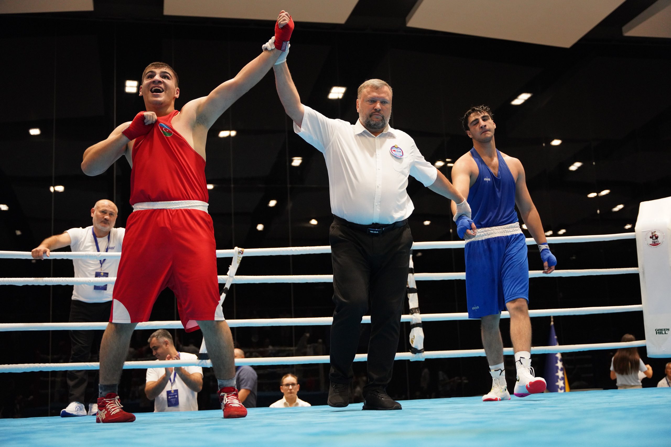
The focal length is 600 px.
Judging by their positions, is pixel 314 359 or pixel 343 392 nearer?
pixel 343 392

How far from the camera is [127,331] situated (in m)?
2.53

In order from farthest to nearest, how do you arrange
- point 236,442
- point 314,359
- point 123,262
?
point 314,359 → point 123,262 → point 236,442

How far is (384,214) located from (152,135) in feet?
3.56

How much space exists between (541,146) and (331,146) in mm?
6576

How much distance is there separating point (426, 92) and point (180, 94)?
133 inches

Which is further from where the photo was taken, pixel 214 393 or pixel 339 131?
pixel 214 393

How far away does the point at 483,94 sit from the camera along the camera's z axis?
869 cm

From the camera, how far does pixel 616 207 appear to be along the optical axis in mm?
8680

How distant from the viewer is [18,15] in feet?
24.6

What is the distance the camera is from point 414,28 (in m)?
8.41

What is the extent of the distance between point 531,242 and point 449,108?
4.68m

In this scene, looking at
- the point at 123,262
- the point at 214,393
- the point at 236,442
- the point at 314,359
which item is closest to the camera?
the point at 236,442

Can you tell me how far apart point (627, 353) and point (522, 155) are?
3294 mm

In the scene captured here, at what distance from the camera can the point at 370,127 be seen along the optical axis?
2914 mm

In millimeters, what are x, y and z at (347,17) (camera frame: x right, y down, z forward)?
(156, -2687, 7895)

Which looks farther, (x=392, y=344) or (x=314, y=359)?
(x=314, y=359)

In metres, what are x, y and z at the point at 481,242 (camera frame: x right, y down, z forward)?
(0.80, 0.11, 3.34)

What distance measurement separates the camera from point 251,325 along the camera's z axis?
12.2 ft

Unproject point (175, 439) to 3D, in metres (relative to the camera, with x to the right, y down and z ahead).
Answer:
(-0.46, 0.62, 1.73)

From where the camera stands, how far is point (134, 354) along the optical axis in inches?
282

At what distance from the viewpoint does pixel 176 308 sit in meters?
7.36

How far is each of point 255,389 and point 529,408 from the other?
11.5 ft
